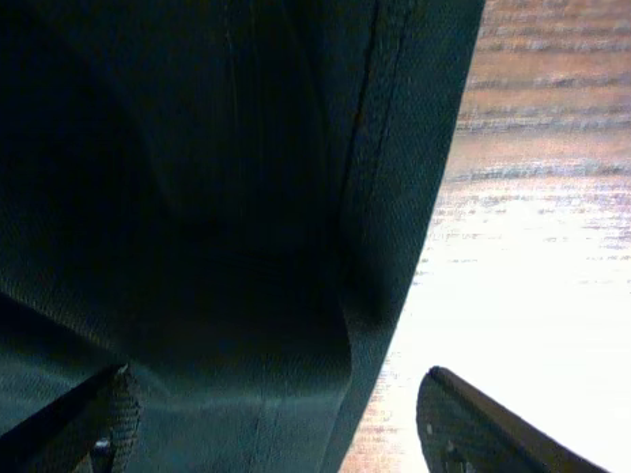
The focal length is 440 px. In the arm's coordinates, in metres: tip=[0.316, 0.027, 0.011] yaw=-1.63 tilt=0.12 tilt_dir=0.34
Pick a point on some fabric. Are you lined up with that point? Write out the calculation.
Fabric: at (147, 154)
Going straight down, the gripper lands at: (279, 355)
Gap right in the picture ≈ -0.029 m
Gap up in the picture ≈ 0.047 m
Picture right, in the arm's axes = (cos(yaw), sin(yaw)) = (cos(-1.63), sin(-1.63)) = (-0.059, -0.998)
Picture up, in the arm's axes = (-sin(yaw), cos(yaw)) = (0.998, -0.059)
Move = gap right * picture right + gap up * picture up = -0.029 * (-0.059, -0.998) + 0.047 * (0.998, -0.059) = (0.049, 0.026) m
Goal = tip + move = (0.316, 0.027) + (0.049, 0.026) = (0.365, 0.053) m
Length of the move = sqrt(0.049^2 + 0.026^2) = 0.055 m
Lined up (within 0.02 m)? 0.055 >= 0.02, so no
